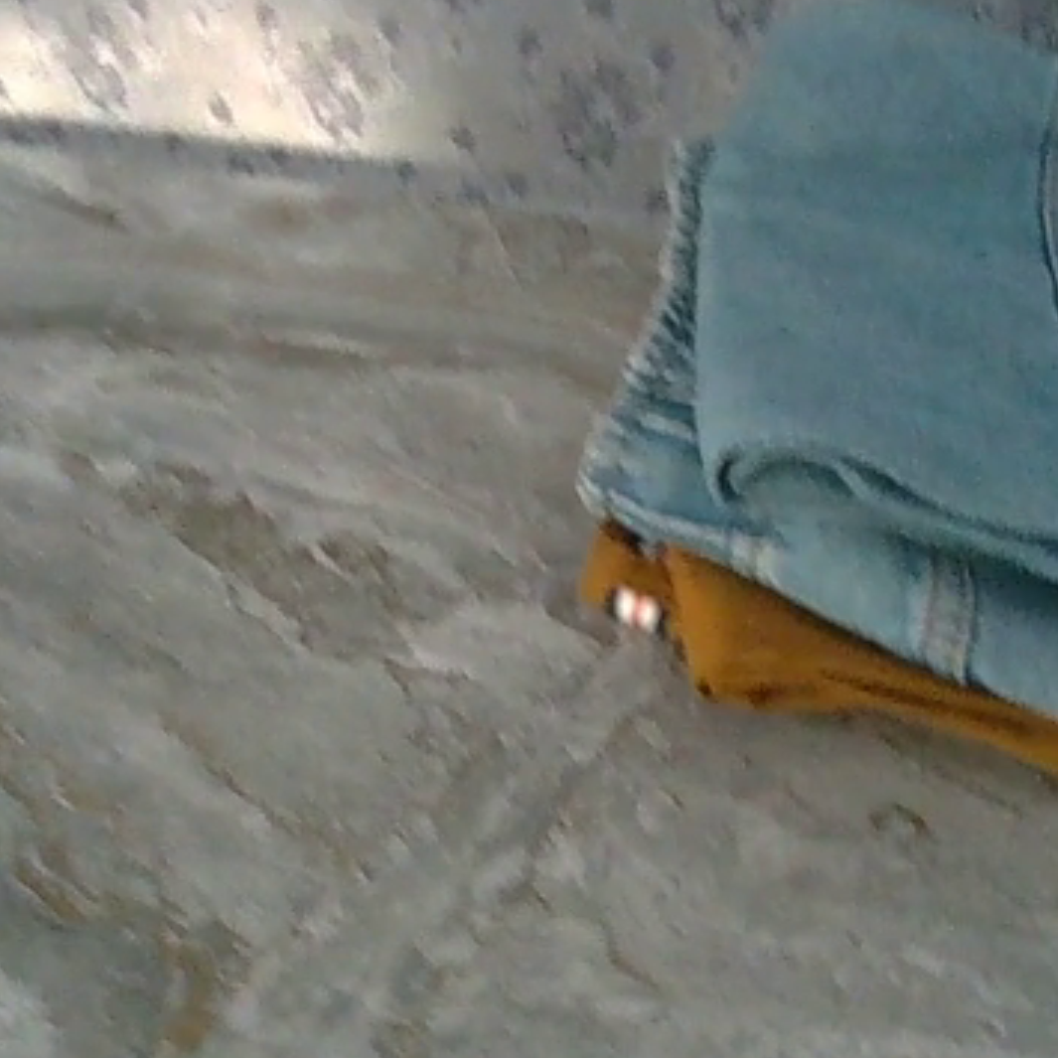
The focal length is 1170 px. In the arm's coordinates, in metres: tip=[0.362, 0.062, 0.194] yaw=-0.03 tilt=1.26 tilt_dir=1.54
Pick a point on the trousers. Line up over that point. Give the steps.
Trousers: at (1053, 436)
Where the gripper would land: below the picture
Gap right in the picture ≈ 0.136 m
Gap up in the picture ≈ 0.184 m
Picture right, in the arm's axes = (cos(yaw), sin(yaw)) = (cos(-0.03), sin(-0.03)) = (1.000, -0.030)
Picture up, in the arm's axes = (-sin(yaw), cos(yaw)) = (0.030, 1.000)
Move = gap right × picture right + gap up × picture up = 0.136 × (1.000, -0.030) + 0.184 × (0.030, 1.000) = (0.142, 0.180) m
Goal = tip + move = (0.362, 0.062) + (0.142, 0.180) = (0.504, 0.242) m
Length of the move = √(0.142² + 0.180²) = 0.229 m
Lined up before the move (within 0.02 m)? 0.229 ≥ 0.02, so no
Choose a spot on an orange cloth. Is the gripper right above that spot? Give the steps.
Orange cloth: at (815, 660)
Where the gripper would land: below the picture
Gap right in the picture ≈ 0.074 m
Gap up in the picture ≈ 0.145 m
Picture right, in the arm's axes = (cos(yaw), sin(yaw)) = (cos(-0.03), sin(-0.03)) = (1.000, -0.030)
Picture up, in the arm's axes = (-sin(yaw), cos(yaw)) = (0.030, 1.000)
Move = gap right × picture right + gap up × picture up = 0.074 × (1.000, -0.030) + 0.145 × (0.030, 1.000) = (0.078, 0.143) m
Goal = tip + move = (0.362, 0.062) + (0.078, 0.143) = (0.440, 0.205) m
Length of the move = √(0.078² + 0.143²) = 0.163 m
Lined up (within 0.02 m)? 0.163 ≥ 0.02, so no
